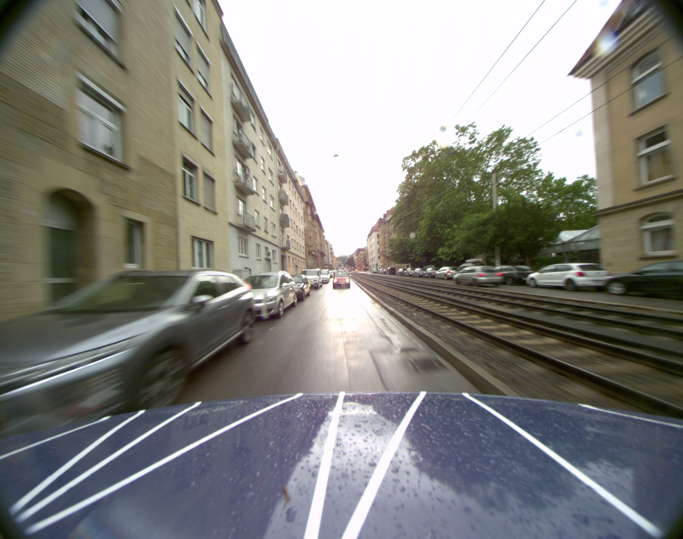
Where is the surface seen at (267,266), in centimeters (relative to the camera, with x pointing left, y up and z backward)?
(712, 55, -2265)

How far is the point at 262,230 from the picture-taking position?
67.8 ft

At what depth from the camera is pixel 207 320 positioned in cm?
372

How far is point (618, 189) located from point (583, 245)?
535cm

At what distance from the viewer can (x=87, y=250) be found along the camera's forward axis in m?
6.54

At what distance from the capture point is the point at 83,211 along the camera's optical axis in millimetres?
6461

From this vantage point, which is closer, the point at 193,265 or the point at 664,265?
the point at 193,265

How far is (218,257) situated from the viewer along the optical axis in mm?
12999

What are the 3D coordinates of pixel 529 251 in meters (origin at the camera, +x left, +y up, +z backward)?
(-17.51, 1.93, -22.49)

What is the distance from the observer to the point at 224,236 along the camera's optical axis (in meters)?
13.9

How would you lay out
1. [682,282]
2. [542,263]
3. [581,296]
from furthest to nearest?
[542,263], [581,296], [682,282]

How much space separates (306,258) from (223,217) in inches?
1209

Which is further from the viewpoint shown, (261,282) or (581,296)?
(581,296)

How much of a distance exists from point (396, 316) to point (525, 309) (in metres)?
5.26

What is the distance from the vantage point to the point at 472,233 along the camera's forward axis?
81.9 feet

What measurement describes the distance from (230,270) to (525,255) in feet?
80.5

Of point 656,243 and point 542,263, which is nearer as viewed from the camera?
point 656,243

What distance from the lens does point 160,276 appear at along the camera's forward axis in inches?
347

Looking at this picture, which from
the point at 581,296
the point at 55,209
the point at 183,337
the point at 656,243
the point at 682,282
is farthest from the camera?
the point at 656,243

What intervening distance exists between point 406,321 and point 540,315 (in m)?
4.82

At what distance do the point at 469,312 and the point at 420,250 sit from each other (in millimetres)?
33493

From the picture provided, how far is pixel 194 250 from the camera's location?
11.3m

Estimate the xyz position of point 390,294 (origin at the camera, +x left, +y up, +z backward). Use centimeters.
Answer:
(-342, -160, -1704)
